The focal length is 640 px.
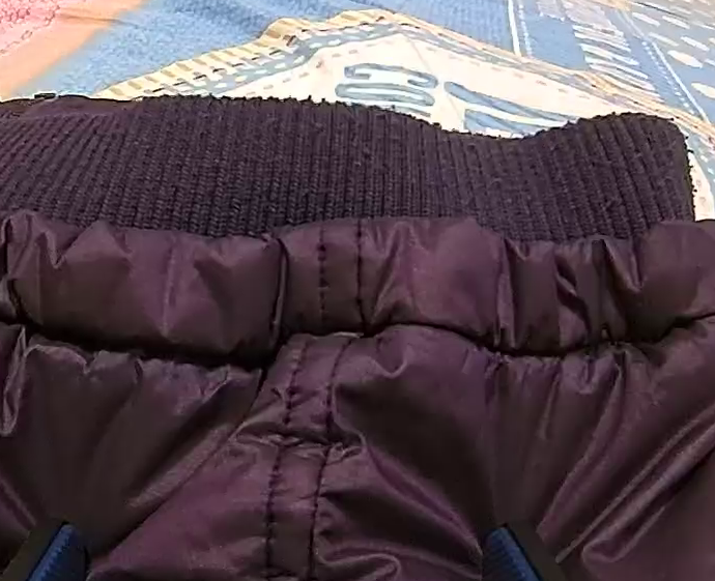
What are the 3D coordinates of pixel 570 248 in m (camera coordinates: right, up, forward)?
(0.039, 0.008, 0.114)

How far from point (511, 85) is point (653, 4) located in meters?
0.457

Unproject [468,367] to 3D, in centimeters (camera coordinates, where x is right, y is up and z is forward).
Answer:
(1.8, -1.2, 10.3)

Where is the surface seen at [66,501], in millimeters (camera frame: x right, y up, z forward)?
(-50, -36, 98)

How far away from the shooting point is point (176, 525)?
93mm

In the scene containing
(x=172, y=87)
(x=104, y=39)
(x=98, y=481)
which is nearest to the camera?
(x=98, y=481)

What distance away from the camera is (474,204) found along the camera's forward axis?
0.122 meters

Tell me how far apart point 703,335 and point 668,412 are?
0.016m

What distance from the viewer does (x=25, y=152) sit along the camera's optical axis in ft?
0.409

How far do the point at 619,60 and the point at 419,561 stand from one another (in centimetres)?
40.2

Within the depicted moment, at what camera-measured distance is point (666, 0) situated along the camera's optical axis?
2.197 feet

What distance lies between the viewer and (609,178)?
0.406 feet

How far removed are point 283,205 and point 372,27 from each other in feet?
0.936

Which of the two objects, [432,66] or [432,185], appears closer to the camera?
[432,185]

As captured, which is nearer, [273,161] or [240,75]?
[273,161]

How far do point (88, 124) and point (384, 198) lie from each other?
0.223ft

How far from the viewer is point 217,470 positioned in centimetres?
9.6

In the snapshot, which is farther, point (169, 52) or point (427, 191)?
point (169, 52)

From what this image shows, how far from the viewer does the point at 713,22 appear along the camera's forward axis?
635 mm

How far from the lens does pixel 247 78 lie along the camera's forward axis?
0.305 meters

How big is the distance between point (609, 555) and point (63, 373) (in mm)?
101

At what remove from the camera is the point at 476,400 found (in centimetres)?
10.2

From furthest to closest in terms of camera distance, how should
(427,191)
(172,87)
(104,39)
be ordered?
(104,39) > (172,87) > (427,191)
